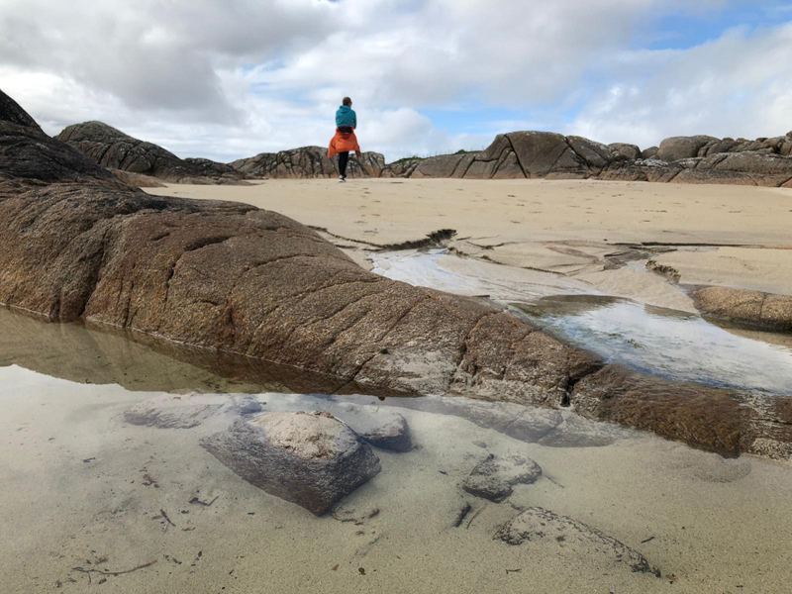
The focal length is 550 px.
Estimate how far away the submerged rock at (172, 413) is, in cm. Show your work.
Edge pixels: (123, 411), (223, 411)
Real span ≈ 37.3 cm
Span in pixels = 223 - 123 = 100 px
Depth = focal length × real span / span in pixels = 550 × 37.3 / 100 = 205.2 cm
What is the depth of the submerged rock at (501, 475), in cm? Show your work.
Edge pixels: (468, 493), (529, 458)
Real span ≈ 20.8 cm
Span in pixels = √((529 - 468)² + (493 - 458)²) = 70 px
Depth = focal length × real span / span in pixels = 550 × 20.8 / 70 = 163.4 cm
